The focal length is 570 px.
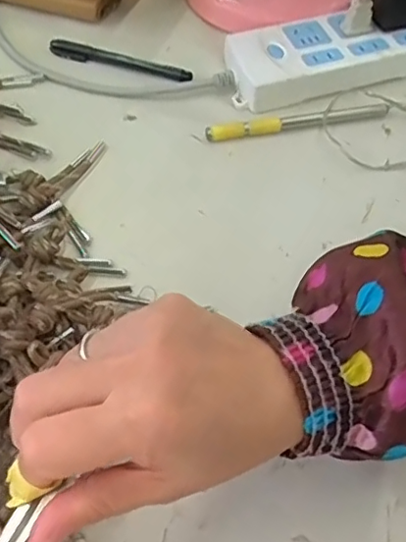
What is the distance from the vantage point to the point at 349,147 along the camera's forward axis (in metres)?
0.440

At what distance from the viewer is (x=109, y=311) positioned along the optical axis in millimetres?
352

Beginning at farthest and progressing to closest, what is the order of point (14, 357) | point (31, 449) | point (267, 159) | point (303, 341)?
point (267, 159) → point (14, 357) → point (303, 341) → point (31, 449)

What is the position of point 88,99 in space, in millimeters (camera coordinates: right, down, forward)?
(-96, -144, 489)

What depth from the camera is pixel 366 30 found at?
482 millimetres

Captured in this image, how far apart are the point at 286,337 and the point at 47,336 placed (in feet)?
0.483

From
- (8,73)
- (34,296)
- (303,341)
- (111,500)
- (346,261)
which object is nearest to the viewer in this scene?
(111,500)

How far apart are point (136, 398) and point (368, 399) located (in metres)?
0.103

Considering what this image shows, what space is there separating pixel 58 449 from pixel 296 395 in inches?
3.82

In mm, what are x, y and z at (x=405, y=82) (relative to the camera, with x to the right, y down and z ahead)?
(169, -156, 469)

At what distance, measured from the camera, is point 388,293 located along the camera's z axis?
9.83 inches

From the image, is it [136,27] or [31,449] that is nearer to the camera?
[31,449]

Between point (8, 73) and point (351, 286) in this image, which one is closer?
point (351, 286)

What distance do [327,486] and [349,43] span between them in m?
0.356

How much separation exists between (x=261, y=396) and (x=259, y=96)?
1.007ft

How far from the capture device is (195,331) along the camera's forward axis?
0.228 metres

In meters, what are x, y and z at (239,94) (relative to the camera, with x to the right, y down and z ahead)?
(0.031, -0.148, 0.480)

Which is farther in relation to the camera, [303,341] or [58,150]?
[58,150]

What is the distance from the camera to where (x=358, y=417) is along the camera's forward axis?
0.243 metres

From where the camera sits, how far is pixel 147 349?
20.8 centimetres

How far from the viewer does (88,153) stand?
44.4cm

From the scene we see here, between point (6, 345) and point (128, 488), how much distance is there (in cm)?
12.5

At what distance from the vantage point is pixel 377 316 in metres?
0.248
